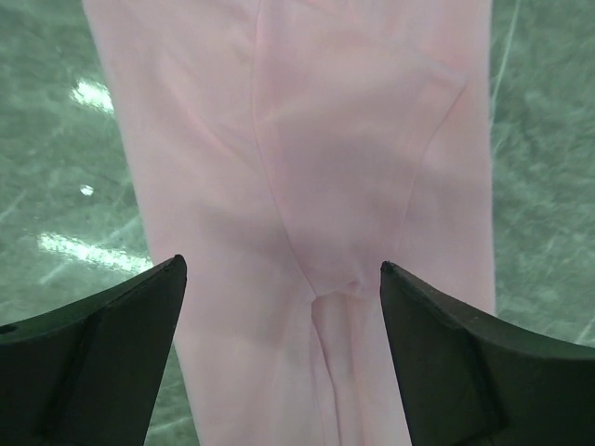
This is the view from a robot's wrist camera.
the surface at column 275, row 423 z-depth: 0.254m
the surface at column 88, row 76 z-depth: 0.205m
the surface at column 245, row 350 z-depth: 0.242m
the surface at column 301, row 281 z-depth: 0.247m
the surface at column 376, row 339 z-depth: 0.258m
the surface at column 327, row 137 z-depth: 0.230m
